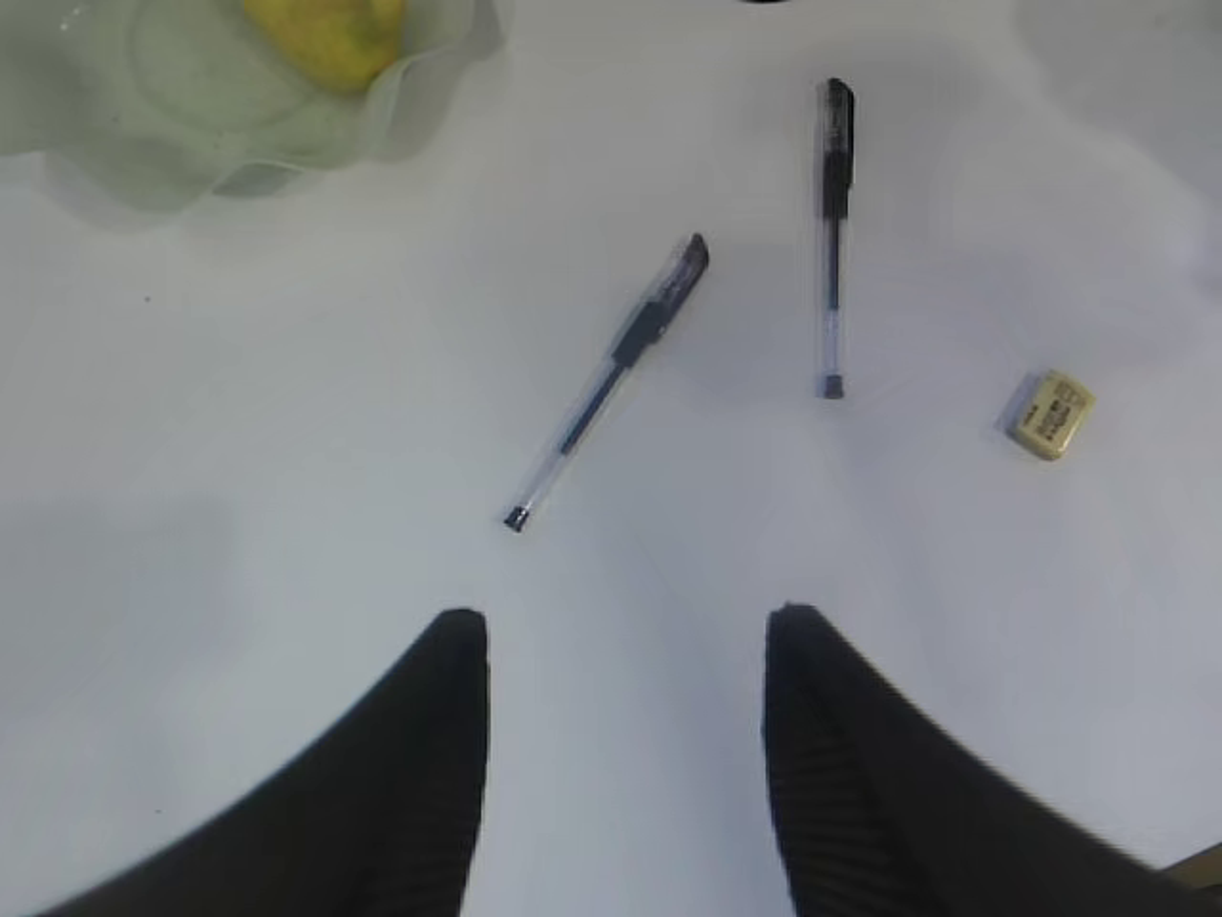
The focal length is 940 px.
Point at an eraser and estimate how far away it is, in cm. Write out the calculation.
Position in the image: (1049, 413)
Opposite edges: (1030, 451), (1074, 380)
Size in pixels = sqrt((1074 - 1030)**2 + (451 - 380)**2) = 84 px
Real size ~ 3.7 cm
Depth = focal length * real size / size in pixels = 940 * 3.7 / 84 = 41.4 cm
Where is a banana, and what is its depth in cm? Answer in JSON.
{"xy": [329, 35], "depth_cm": 37.6}
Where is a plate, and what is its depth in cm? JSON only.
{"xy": [115, 134], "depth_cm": 40.6}
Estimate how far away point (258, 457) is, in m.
0.380
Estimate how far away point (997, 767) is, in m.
0.371
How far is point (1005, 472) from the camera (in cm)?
40.0
